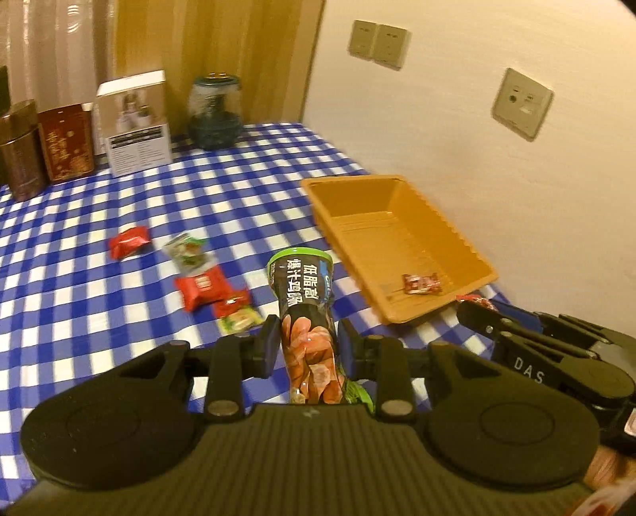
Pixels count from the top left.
<question>Okay, the point at (469,290) versus the point at (344,206): which one's closer to the camera?
A: the point at (344,206)
B: the point at (469,290)</question>
<answer>B: the point at (469,290)</answer>
<question>How far away does the point at (363,225) sit from the point where this was shot?
A: 50.3 cm
B: 135.7 cm
C: 30.6 cm
D: 82.6 cm</question>
<answer>A: 50.3 cm</answer>
<question>Tell me how far it is between the point at (344,206) and the point at (181,225).
A: 7.8 cm
B: 27.0 cm
C: 14.5 cm
D: 4.2 cm</question>
<answer>B: 27.0 cm</answer>
<question>distance from camera to the point at (181,225)?
A: 67.1 cm
B: 43.4 cm</question>
<answer>B: 43.4 cm</answer>
<question>Estimate the real-world distance between the point at (485,341) and the point at (363,225).
A: 8.1 cm
B: 51.1 cm
C: 15.0 cm
D: 27.7 cm</question>
<answer>D: 27.7 cm</answer>
<question>Tell me the distance between the camera and the point at (532,165).
A: 14.5 cm
B: 22.2 cm
C: 33.9 cm
D: 9.5 cm</question>
<answer>C: 33.9 cm</answer>
<question>Camera-to-point at (485,341) range?
A: 18.5 cm
B: 35.7 cm</question>
<answer>B: 35.7 cm</answer>
<question>From the camera, how far is the point at (105,202)?
A: 20.5 cm
B: 44.5 cm</question>
<answer>B: 44.5 cm</answer>
